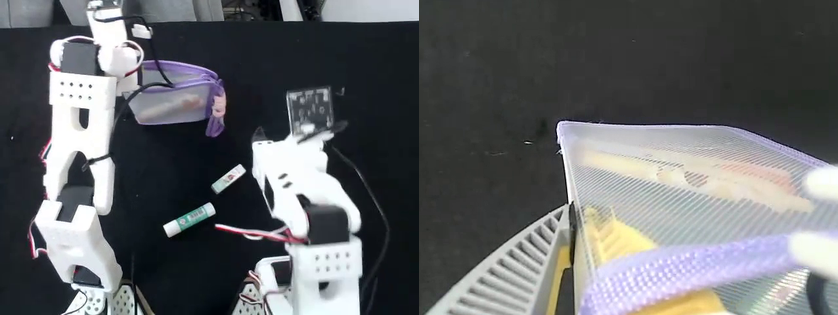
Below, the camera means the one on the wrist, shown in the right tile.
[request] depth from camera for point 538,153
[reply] Approx. 32 cm
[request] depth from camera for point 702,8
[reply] Approx. 34 cm
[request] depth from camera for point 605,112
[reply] Approx. 32 cm
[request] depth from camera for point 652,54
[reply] Approx. 33 cm
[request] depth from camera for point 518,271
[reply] Approx. 10 cm
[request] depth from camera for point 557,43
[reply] Approx. 33 cm
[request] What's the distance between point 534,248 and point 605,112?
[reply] Approx. 22 cm
